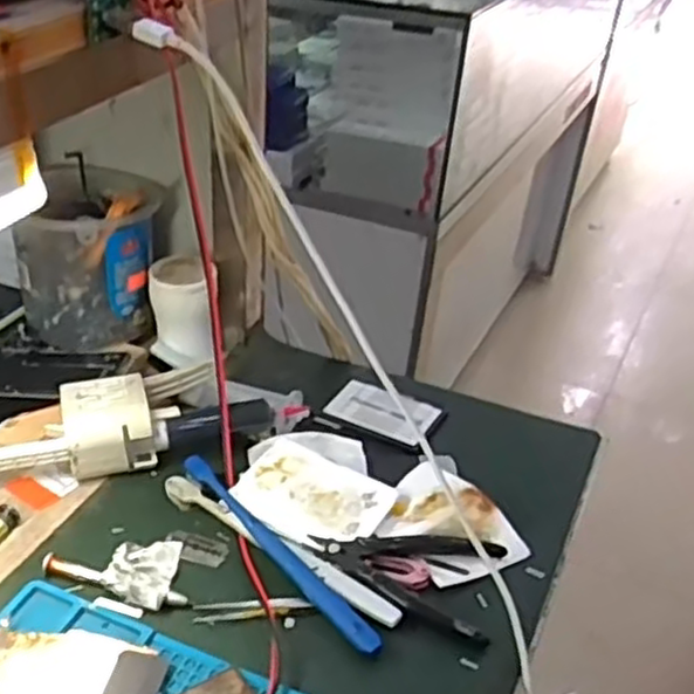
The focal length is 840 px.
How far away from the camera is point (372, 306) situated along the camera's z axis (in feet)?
4.482

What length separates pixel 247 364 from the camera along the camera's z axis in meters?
0.720

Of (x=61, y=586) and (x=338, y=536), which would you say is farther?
(x=338, y=536)

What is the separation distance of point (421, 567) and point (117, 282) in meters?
0.334

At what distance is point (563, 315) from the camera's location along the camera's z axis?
273.4 cm

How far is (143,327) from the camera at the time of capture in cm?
69.7

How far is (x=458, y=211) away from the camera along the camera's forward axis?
55.98 inches

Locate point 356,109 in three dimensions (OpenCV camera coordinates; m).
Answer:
(0.009, -0.358, 1.358)

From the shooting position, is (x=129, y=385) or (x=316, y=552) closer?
(x=316, y=552)

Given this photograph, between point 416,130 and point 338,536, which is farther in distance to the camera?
point 416,130

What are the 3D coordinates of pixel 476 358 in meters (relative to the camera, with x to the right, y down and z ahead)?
(0.352, 0.041, 2.381)

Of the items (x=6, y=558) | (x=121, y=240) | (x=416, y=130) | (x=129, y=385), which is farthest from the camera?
(x=416, y=130)

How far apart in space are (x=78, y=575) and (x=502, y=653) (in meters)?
0.256

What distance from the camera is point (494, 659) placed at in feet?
1.549

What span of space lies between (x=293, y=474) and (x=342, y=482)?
0.115 feet

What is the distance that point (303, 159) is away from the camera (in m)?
1.376

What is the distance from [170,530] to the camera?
0.542 meters

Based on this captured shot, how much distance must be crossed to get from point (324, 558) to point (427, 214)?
2.865 ft

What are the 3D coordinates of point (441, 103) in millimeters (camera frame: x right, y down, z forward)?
(128, -337, 1263)

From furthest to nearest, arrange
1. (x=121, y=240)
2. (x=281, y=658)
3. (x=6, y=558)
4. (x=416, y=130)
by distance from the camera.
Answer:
(x=416, y=130) → (x=121, y=240) → (x=6, y=558) → (x=281, y=658)

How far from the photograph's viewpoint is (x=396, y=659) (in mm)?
465

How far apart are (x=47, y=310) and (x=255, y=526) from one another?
282 millimetres

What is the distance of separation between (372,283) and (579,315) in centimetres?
160.3
